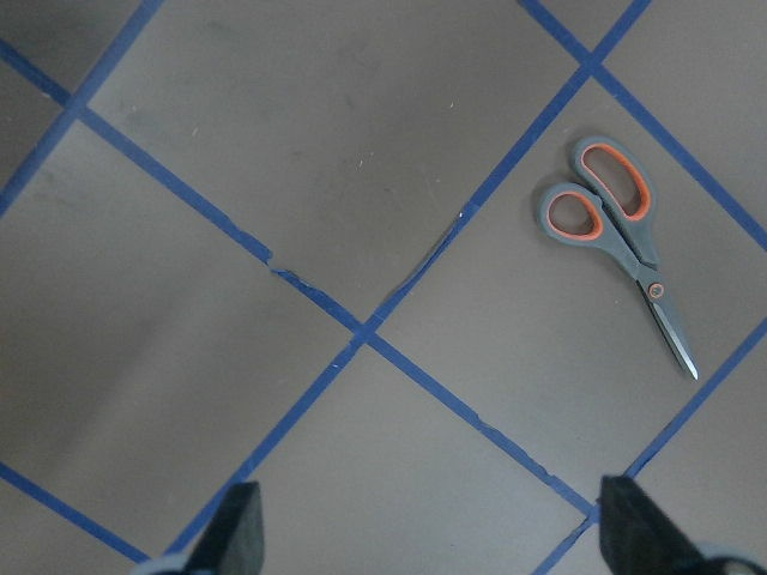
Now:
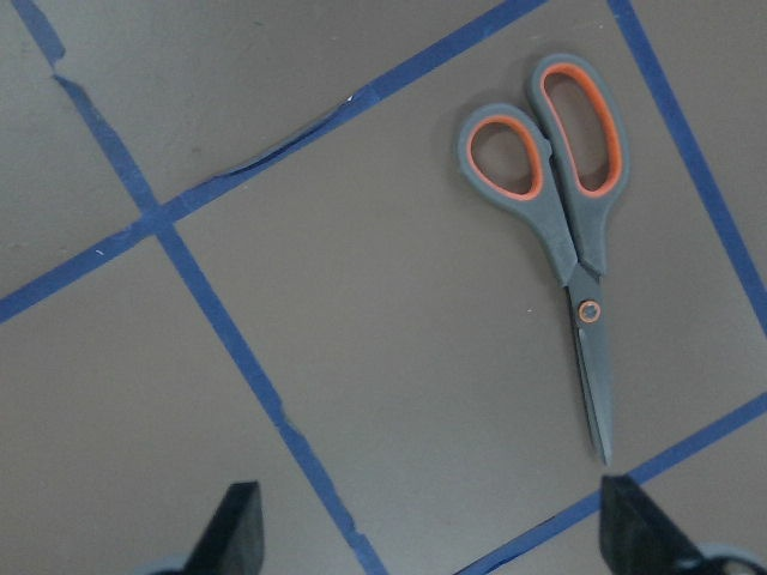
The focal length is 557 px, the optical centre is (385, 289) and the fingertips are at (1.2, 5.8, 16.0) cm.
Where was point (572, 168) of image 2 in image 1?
[617, 206]
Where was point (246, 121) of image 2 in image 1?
[399, 253]
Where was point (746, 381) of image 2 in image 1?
out of view
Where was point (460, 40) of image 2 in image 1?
[518, 150]
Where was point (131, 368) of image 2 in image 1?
[378, 429]
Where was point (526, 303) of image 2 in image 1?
[613, 298]
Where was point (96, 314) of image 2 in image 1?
[346, 404]
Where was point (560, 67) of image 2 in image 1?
[590, 148]
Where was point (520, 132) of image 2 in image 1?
[577, 197]
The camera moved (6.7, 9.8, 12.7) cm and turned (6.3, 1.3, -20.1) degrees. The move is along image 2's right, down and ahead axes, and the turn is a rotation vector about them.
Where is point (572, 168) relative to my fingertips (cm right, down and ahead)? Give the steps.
Match in image 1: (617, 206)
Lens distortion: small
Without the rotation = (617, 206) rotated by (-6.3, -1.3, 20.1) degrees = (606, 348)
Shift in y = 348 - 168 = 180 px
Pixels from centre = 348 - 289 = 59 px
Depth = (focal length * move down - pixels from centre * move ahead) / shift = (557 * 9.8 - 59 * 12.7) / 180 = (5458.6 - 749.3) / 180 = 4709.3 / 180 = 26.2 cm
Right of the camera = (x - centre x) * depth / focal length = (572 - 385) * 26.2 / 557 = 8.8 cm
Down from the camera = (y - centre y) * depth / focal length = (168 - 289) * 26.2 / 557 = -5.7 cm
Offset = (right, down, depth) - fingertips = (8.8, -5.7, 26.2) - (1.2, 5.8, 16.0) = (7.6, -11.5, 10.2) cm
If I closed now, would that point be between the fingertips? no
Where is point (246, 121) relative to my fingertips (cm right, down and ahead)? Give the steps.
Match in image 1: (399, 253)
Lens distortion: small
Without the rotation = (399, 253) rotated by (-6.3, -1.3, 20.1) degrees = (387, 318)
Shift in y = 318 - 121 = 197 px
Pixels from centre = 318 - 289 = 29 px
Depth = (focal length * move down - pixels from centre * move ahead) / shift = (557 * 9.8 - 29 * 12.7) / 197 = (5458.6 - 368.3) / 197 = 5090.3 / 197 = 25.8 cm
Right of the camera = (x - centre x) * depth / focal length = (246 - 385) * 25.8 / 557 = -6.4 cm
Down from the camera = (y - centre y) * depth / focal length = (121 - 289) * 25.8 / 557 = -7.8 cm
Offset = (right, down, depth) - fingertips = (-6.4, -7.8, 25.8) - (1.2, 5.8, 16.0) = (-7.6, -13.6, 9.8) cm
If I closed now, would that point be between the fingertips? no
